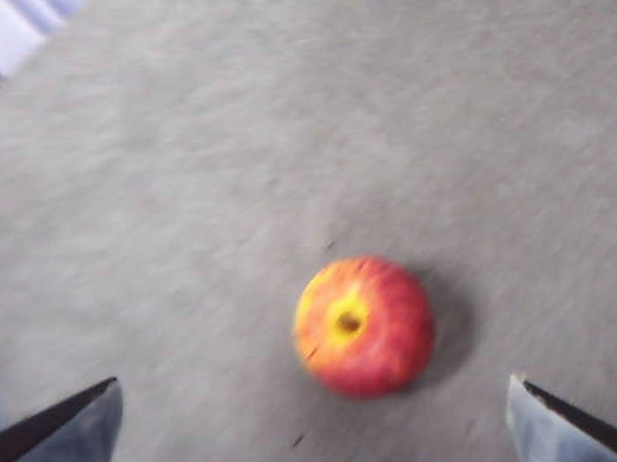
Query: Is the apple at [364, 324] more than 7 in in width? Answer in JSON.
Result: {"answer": false}
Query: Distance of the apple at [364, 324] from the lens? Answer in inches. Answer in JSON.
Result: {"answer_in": 11.4}
